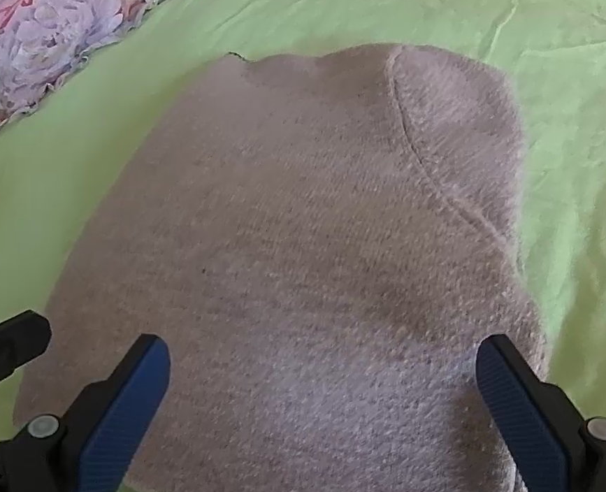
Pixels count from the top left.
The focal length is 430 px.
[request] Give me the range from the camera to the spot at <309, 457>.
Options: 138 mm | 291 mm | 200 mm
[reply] 138 mm
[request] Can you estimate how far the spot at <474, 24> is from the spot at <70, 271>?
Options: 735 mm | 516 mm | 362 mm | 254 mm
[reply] 362 mm
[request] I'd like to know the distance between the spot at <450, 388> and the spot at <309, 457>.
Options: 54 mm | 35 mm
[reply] 54 mm
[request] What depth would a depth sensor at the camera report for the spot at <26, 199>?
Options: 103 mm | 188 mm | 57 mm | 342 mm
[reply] 342 mm
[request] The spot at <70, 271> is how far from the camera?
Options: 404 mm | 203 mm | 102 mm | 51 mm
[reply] 203 mm
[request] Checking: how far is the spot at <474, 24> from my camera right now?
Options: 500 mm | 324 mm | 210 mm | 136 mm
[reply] 324 mm
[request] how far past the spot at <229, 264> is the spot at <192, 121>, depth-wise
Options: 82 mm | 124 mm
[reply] 82 mm
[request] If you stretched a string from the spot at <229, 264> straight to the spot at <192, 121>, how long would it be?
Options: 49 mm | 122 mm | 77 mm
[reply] 122 mm
